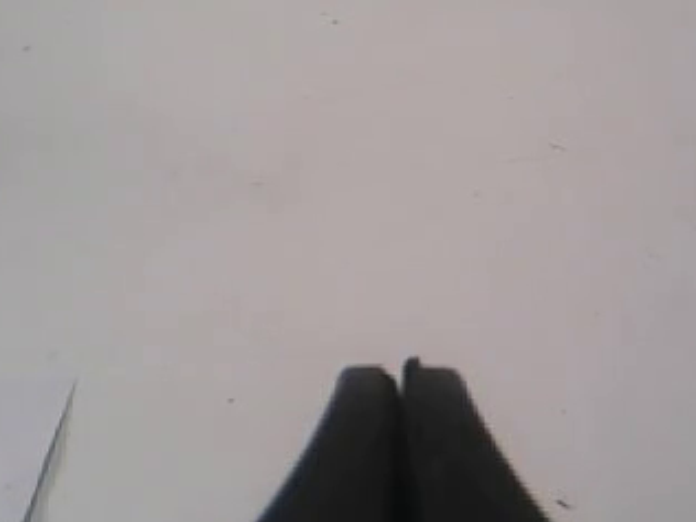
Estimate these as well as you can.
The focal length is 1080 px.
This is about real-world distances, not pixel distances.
Please give distance of the spot at (159, 412) from the spot at (468, 117). No need to be exact. Spell it out.
Answer: fourteen centimetres
Distance from the spot at (40, 175) to the spot at (591, 461)? No need to be exact. Spell it out.
Answer: nineteen centimetres
What's the depth to the spot at (40, 175)? No need to be exact. Spell it out.
Answer: thirty-four centimetres
Need depth of the spot at (159, 412) from the camera. No need to be exact. Spell it out.
Answer: twenty-eight centimetres
Estimate the camera's range to the spot at (452, 84). No need to be exact. Spell it out.
Answer: thirty-six centimetres
